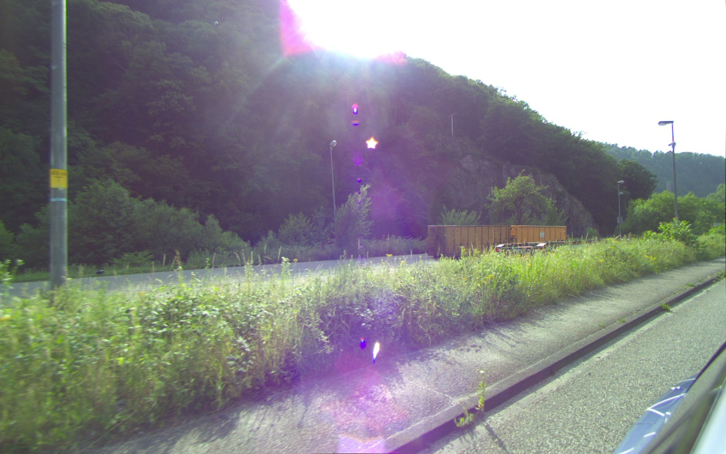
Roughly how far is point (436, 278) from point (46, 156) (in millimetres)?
81824

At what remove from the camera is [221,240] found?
32503 millimetres

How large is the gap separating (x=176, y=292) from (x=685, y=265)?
17.9 m

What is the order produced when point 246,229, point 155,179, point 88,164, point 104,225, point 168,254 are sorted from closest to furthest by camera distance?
point 104,225 → point 168,254 → point 88,164 → point 155,179 → point 246,229

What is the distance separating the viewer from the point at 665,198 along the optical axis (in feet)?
182

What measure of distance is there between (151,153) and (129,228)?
179ft

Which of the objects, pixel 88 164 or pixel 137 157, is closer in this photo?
pixel 88 164

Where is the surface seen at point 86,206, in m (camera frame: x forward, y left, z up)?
(26.25, 19.00, 1.11)

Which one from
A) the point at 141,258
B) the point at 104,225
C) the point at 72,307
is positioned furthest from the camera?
the point at 104,225

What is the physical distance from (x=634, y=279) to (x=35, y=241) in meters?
35.0

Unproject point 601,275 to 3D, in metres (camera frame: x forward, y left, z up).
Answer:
(9.15, -5.93, -1.23)

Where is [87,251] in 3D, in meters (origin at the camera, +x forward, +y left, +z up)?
(25.60, 18.49, -1.91)

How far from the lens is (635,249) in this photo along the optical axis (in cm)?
1214

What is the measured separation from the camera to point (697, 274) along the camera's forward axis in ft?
35.1

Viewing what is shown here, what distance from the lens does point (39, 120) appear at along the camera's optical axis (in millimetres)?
61738

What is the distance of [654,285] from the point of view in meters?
8.62

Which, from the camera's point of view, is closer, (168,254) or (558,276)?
(558,276)

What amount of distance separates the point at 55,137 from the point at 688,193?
98.2m

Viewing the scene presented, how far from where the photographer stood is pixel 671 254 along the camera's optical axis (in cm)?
1352

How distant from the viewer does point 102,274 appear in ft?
60.6

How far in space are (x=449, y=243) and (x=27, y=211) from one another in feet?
210

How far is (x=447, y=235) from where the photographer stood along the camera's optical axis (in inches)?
1008

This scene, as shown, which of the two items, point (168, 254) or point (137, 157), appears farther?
point (137, 157)
